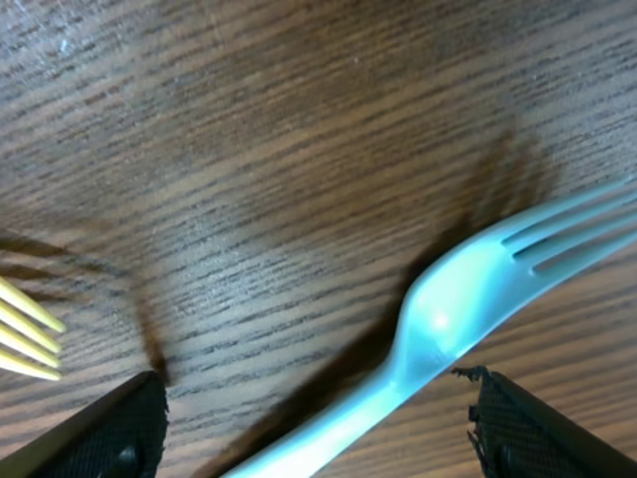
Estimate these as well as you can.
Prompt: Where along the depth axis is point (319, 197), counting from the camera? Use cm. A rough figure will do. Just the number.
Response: 8

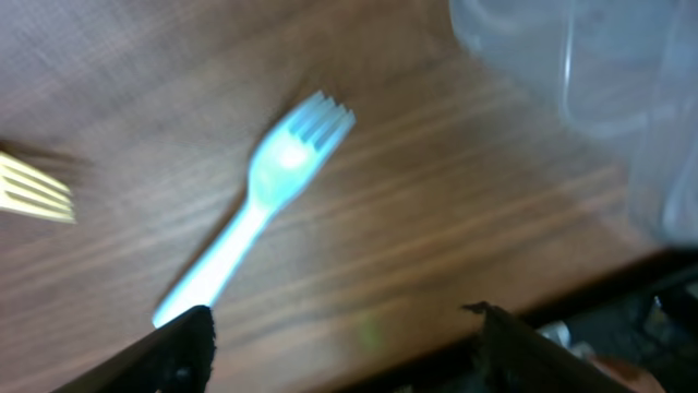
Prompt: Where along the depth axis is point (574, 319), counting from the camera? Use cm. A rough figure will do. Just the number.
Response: 28

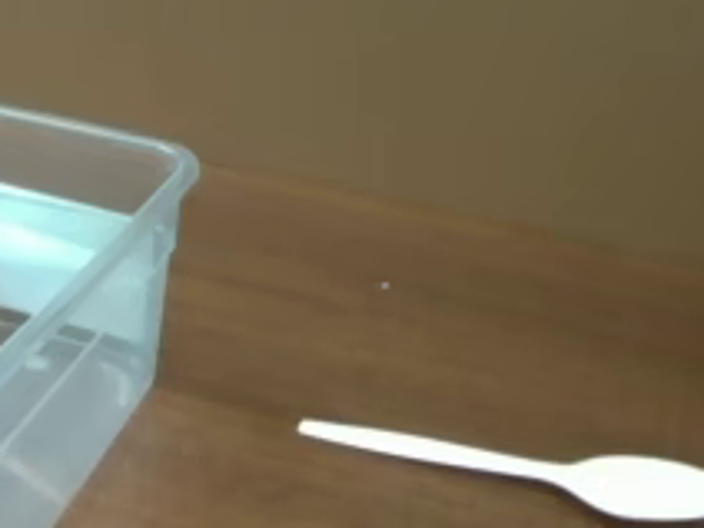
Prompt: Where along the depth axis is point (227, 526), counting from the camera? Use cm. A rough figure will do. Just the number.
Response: 38

